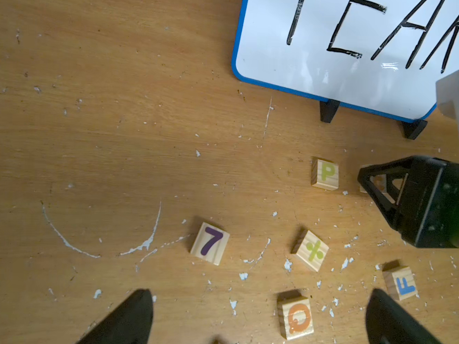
Query: For a two-finger grasp, how wide is the block at (210, 243)?
Result: 29 mm
Query: Which lies at the greater depth: the block at (210, 243) or the blue-framed whiteboard reading PEAR?
Result: The blue-framed whiteboard reading PEAR
